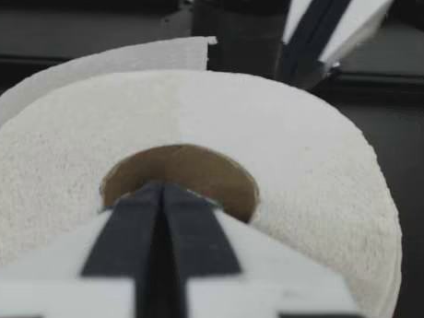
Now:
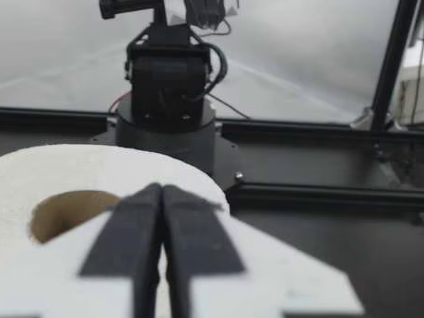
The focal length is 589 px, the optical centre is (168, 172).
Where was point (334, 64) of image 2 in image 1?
out of view
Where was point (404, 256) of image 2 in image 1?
out of view
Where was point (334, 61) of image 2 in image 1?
out of view
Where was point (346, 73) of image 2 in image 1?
out of view
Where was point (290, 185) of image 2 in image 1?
[396, 76]
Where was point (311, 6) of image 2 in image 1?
out of view
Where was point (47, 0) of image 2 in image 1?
out of view
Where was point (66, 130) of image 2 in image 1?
[134, 8]
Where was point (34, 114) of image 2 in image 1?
out of view
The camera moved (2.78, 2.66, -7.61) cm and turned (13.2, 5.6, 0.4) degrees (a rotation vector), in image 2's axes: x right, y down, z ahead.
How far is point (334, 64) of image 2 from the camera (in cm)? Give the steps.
Same point in image 1: out of view, so can't triangulate
Depth ≈ 86.6 cm
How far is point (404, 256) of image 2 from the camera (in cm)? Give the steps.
Same point in image 1: out of view, so can't triangulate
Depth ≈ 63.5 cm
